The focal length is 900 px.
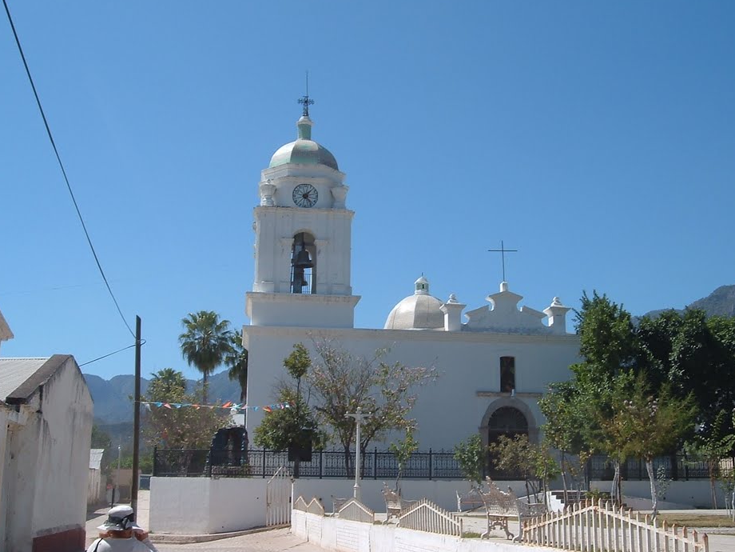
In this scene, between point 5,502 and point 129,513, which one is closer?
point 129,513

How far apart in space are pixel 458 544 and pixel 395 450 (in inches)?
708

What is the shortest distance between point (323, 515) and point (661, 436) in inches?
350

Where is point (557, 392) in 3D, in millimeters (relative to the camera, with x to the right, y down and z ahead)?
(6844, 4194, 32401)

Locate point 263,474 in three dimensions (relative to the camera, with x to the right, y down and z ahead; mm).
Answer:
(-3179, 6054, 27484)

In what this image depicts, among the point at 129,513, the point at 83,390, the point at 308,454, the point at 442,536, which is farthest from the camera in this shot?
the point at 308,454

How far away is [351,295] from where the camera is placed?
33355 millimetres

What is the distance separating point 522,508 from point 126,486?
49740mm

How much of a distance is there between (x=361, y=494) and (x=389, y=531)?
13.5 metres

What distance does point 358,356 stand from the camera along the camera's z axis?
3324 centimetres

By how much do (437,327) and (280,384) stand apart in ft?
26.9

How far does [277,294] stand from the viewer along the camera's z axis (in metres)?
33.0

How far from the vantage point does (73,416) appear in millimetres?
17786

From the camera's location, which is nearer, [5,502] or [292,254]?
[5,502]

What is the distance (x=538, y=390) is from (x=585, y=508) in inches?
1029

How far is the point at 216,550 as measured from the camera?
20706mm

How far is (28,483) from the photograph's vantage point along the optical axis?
49.2ft

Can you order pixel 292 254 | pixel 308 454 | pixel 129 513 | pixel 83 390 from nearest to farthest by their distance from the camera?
pixel 129 513 < pixel 83 390 < pixel 308 454 < pixel 292 254

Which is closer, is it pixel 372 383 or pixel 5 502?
pixel 5 502

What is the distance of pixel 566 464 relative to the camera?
28.5 meters

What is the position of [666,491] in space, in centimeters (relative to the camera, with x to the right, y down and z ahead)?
(941, 677, 2824)

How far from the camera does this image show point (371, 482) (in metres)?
27.9

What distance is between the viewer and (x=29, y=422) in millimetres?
15025
